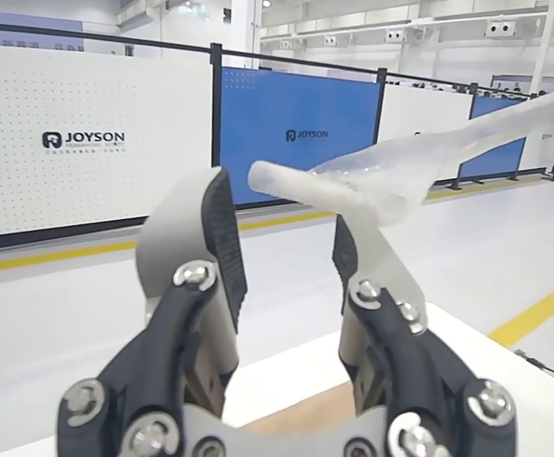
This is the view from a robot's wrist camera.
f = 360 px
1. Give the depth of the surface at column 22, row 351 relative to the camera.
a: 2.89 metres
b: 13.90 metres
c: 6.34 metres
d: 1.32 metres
d
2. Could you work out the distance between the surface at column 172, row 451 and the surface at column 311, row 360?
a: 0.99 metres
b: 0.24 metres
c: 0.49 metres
c
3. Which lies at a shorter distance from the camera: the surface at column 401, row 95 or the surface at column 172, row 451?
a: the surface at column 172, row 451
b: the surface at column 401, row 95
a
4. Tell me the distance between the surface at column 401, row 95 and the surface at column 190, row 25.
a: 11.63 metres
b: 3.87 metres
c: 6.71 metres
c
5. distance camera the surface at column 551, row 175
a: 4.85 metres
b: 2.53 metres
a
